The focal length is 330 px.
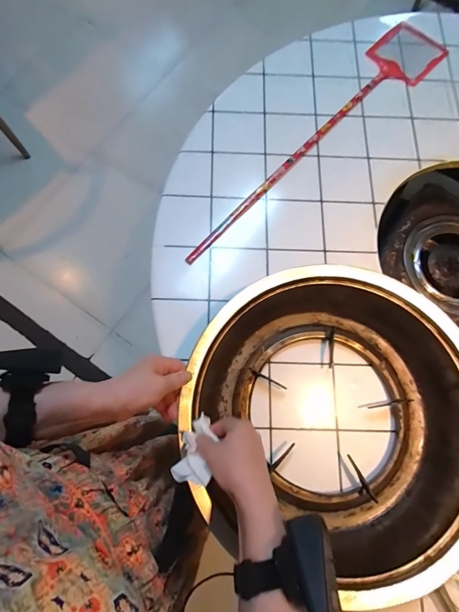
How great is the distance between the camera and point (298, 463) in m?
0.483

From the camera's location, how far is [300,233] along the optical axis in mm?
585

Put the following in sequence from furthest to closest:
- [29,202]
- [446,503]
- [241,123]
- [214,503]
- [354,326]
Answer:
[29,202]
[241,123]
[354,326]
[214,503]
[446,503]

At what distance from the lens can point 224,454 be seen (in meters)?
0.363

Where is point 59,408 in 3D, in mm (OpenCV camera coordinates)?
(-178, 108, 343)

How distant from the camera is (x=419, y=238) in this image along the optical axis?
28.01 inches

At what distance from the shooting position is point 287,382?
0.520m

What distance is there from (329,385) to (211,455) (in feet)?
0.792

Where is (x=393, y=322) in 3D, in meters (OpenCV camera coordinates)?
(0.265, 0.027, 0.523)

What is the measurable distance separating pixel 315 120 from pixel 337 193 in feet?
0.556

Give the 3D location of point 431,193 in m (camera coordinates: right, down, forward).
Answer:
(0.440, -0.247, 0.708)

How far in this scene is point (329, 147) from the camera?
0.632 m

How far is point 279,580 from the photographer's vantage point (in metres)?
0.269

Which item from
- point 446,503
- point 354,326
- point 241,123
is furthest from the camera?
point 241,123

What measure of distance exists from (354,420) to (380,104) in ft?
2.040

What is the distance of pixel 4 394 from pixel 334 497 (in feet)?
1.455

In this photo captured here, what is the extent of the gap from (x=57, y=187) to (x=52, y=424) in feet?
5.005

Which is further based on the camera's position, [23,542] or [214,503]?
[214,503]

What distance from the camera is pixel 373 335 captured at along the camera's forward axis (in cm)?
53.8

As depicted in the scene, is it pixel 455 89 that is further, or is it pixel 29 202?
pixel 29 202

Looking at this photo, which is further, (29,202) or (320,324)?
(29,202)

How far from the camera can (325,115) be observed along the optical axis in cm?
65.3

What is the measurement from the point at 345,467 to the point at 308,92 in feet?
2.322
